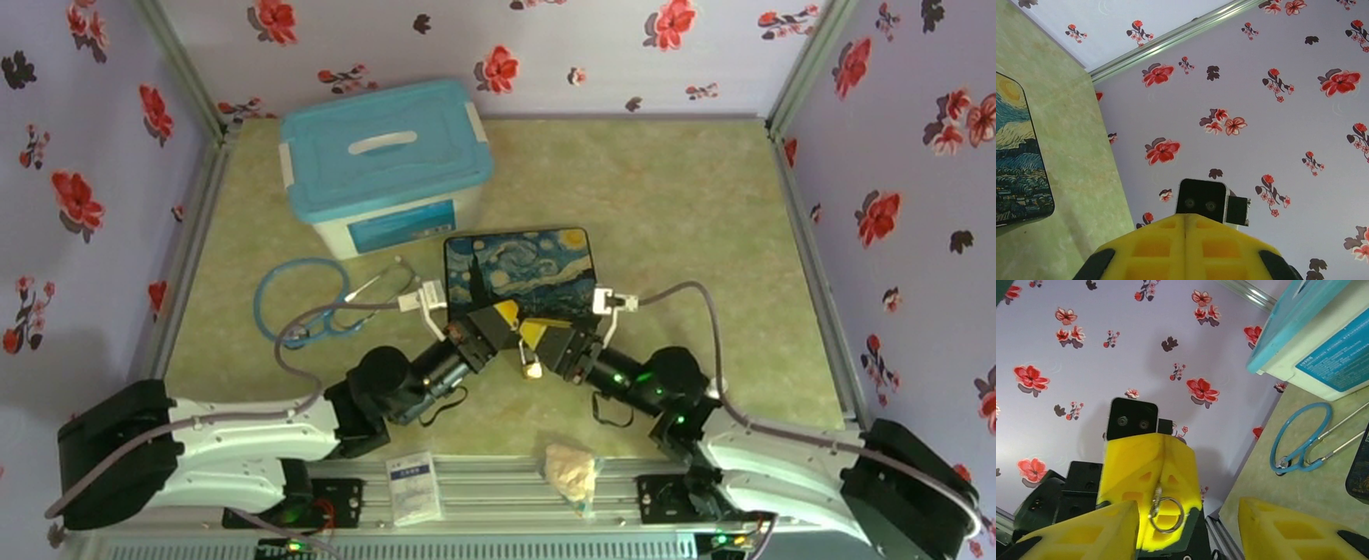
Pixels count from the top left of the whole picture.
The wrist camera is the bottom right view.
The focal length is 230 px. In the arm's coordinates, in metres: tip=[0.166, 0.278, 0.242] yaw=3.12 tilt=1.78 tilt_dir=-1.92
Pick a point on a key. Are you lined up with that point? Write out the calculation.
Key: at (1156, 495)
Where the gripper would land if lowered straight down: (1188, 509)
Offset right in the image ≈ -0.005 m
Offset up in the image ≈ 0.009 m
Image right, in the arm's axes = (cos(yaw), sin(yaw)) = (cos(3.12), sin(3.12)) = (-1.000, 0.022)
Image up, in the arm's axes = (-sin(yaw), cos(yaw)) = (-0.022, -1.000)
Move = offset right * image right + offset up * image up = -0.005 * (-1.000, 0.022) + 0.009 * (-0.022, -1.000) = (0.005, -0.009) m
New position = tip + move = (0.166, 0.278) + (0.005, -0.009) = (0.171, 0.269) m
Length of the move = sqrt(0.005^2 + (-0.009)^2) = 0.010 m
Lined up (within 0.02 m)? 0.010 < 0.02, so yes
